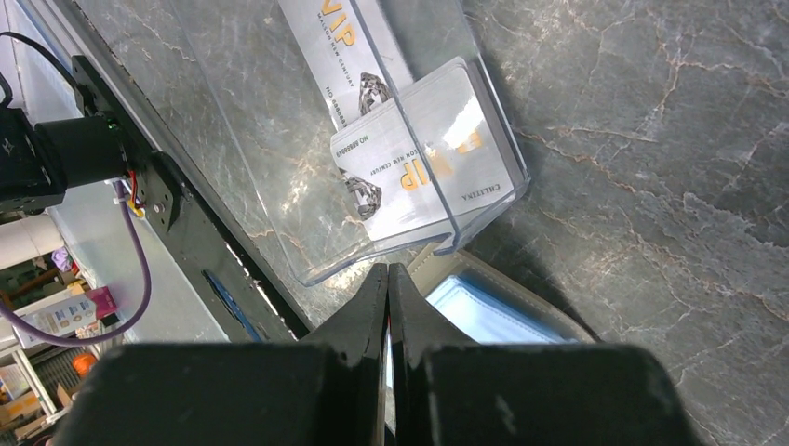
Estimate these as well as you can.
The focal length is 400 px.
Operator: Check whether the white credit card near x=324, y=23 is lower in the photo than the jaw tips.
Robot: no
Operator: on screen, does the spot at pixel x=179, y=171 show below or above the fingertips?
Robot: above
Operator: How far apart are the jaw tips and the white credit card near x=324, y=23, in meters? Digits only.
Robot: 0.135
